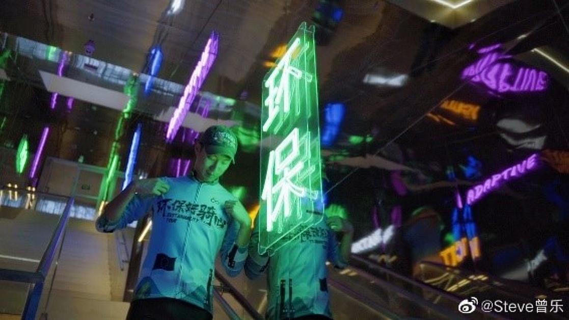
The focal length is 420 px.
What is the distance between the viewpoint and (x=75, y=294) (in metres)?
4.42

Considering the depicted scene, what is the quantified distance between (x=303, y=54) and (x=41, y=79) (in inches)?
252

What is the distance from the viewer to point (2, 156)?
37.4ft

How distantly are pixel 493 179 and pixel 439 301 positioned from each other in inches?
95.9

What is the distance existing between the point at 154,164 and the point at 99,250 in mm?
5058

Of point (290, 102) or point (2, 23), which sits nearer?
point (290, 102)

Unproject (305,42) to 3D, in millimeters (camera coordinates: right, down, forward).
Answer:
(179, -988, 3537)

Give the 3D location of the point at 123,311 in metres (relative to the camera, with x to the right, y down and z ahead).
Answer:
(-1.46, 1.37, 3.82)

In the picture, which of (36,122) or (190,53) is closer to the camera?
(190,53)

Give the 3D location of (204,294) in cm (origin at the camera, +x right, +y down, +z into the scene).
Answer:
(-39, 65, 203)

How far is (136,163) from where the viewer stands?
12.0 metres

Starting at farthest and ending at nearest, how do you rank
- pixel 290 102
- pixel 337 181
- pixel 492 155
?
pixel 337 181 > pixel 492 155 > pixel 290 102

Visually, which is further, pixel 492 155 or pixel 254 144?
pixel 254 144

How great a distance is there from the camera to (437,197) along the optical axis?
689cm

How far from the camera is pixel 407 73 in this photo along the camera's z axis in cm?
555

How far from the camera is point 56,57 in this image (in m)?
6.68

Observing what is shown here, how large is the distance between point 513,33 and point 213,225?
4.15 meters

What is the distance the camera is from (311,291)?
2.43 metres

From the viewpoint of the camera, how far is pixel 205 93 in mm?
7074

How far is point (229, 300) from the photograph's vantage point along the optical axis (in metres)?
4.74

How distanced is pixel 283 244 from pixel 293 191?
14.1 inches

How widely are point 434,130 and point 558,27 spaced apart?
2541 millimetres

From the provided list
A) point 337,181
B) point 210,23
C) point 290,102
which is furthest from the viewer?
point 337,181
